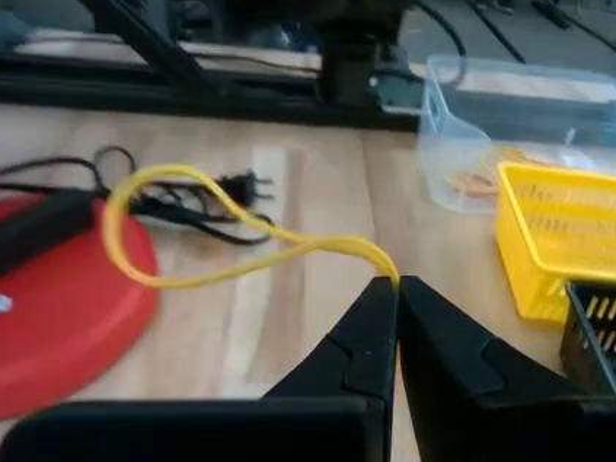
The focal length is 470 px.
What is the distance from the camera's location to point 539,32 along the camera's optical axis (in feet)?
11.417

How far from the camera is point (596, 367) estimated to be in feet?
0.722

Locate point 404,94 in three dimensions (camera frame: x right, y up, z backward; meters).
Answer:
(0.099, 0.140, -0.474)

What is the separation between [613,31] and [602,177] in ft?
14.088

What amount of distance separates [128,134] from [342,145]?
0.191 m

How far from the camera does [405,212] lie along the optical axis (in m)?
0.379

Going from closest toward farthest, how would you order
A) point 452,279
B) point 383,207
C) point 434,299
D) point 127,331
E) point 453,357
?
point 453,357 < point 434,299 < point 127,331 < point 452,279 < point 383,207

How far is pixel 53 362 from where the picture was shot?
240mm

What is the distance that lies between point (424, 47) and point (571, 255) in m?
2.819

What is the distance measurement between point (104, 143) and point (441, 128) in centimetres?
28.6

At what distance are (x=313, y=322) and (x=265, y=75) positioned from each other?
0.305 m

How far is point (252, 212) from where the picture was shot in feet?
1.196

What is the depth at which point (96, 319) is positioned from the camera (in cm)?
25.7

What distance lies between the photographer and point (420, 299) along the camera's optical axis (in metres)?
0.090

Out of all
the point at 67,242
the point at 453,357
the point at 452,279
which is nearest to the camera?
the point at 453,357

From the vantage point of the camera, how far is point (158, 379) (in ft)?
0.845

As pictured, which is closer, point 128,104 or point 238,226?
point 238,226

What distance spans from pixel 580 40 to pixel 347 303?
4052 millimetres

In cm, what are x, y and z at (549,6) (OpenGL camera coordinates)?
(209.2, 194.4, -384.1)

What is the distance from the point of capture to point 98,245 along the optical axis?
0.963 feet

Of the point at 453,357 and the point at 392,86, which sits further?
the point at 392,86

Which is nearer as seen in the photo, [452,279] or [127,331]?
[127,331]

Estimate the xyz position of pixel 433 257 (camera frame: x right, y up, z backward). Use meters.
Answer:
(0.092, -0.019, -0.340)
